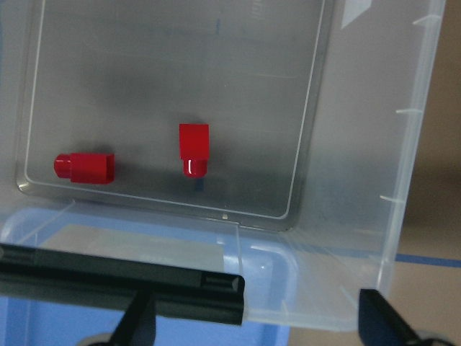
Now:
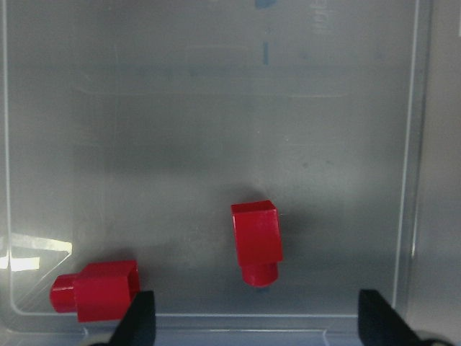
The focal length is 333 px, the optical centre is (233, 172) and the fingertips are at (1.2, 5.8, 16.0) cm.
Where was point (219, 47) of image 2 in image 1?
[187, 18]
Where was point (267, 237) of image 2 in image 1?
[200, 141]
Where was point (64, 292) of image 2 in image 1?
[63, 163]
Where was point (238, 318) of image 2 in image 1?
[178, 206]
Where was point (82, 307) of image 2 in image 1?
[74, 173]
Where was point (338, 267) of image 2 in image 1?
[251, 179]
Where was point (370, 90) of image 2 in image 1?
[285, 61]
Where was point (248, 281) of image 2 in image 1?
[186, 171]
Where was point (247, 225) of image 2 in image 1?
[188, 133]
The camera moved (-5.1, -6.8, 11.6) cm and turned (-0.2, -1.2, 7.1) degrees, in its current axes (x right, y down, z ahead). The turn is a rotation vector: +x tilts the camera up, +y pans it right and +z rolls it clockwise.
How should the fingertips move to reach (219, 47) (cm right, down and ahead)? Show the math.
In image 1: (187, 18)
Lens distortion: small
With the camera's turn undone = (187, 18) rotated by (0.2, 1.2, -7.1) degrees = (175, 24)
Shift in x = 175 - 219 = -44 px
Pixels from centre = 175 - 233 = -58 px
Depth = (focal length × move right - pixels from centre × move ahead) / shift = (333 × (-5.1) - (-58) × 11.6) / (-44) = (-1698.3 - (-672.8)) / (-44) = -1025.5 / (-44) = 23.3 cm
Right of the camera = (x - centre x) × depth / focal length = (219 - 233) × 23.3 / 333 = -1.0 cm
Down from the camera = (y - centre y) × depth / focal length = (47 - 172) × 23.3 / 333 = -8.7 cm
From the fingertips = (right, down, depth) - fingertips = (-1.0, -8.7, 23.3) - (1.2, 5.8, 16.0) = (-2.2, -14.5, 7.3) cm
Between the fingers? no
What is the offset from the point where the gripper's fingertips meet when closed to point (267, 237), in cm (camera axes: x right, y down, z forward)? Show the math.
In image 1: (200, 141)
Lens distortion: small
With the camera's turn undone = (200, 141) rotated by (0.2, 1.2, -7.1) degrees = (203, 144)
Shift in y = 144 - 237 = -93 px
Pixels from centre = 144 - 172 = -28 px
Depth = (focal length × move down - pixels from centre × move ahead) / shift = (333 × (-6.8) - (-28) × 11.6) / (-93) = (-2264.4 - (-324.8)) / (-93) = -1939.6 / (-93) = 20.9 cm
Right of the camera = (x - centre x) × depth / focal length = (267 - 233) × 20.9 / 333 = 2.1 cm
Down from the camera = (y - centre y) × depth / focal length = (237 - 172) × 20.9 / 333 = 4.1 cm
From the fingertips = (right, down, depth) - fingertips = (2.1, 4.1, 20.9) - (1.2, 5.8, 16.0) = (0.9, -1.7, 4.9) cm
Between the fingers? no
